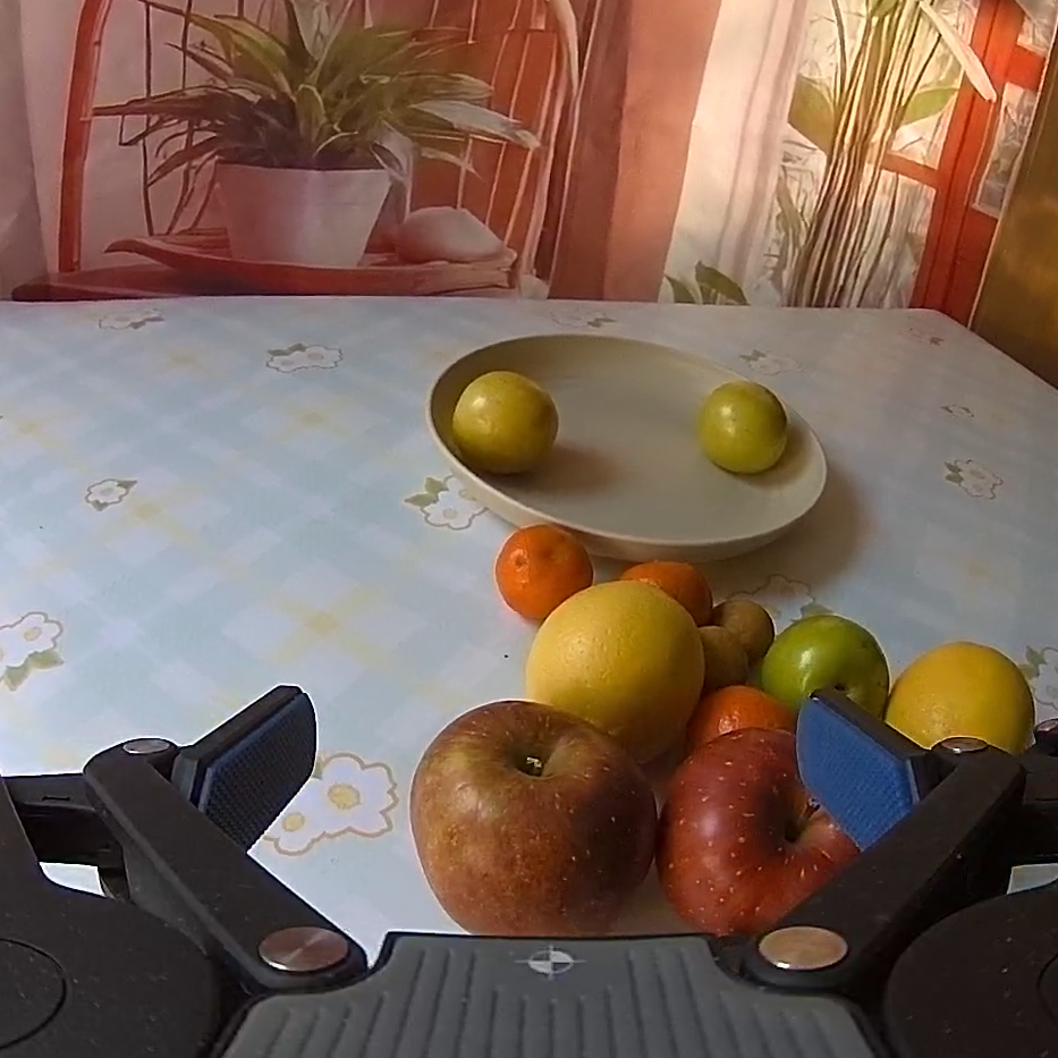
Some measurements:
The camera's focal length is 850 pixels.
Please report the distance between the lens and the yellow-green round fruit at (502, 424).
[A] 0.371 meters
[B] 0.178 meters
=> A
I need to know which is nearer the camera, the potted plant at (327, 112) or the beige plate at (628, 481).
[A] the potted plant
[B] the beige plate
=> B
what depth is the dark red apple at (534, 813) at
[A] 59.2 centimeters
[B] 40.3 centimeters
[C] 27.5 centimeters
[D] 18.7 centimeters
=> D
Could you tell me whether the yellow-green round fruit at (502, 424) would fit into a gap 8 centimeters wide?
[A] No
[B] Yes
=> B
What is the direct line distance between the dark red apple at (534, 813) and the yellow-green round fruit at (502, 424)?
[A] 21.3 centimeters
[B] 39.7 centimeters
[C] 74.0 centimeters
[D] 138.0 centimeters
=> A
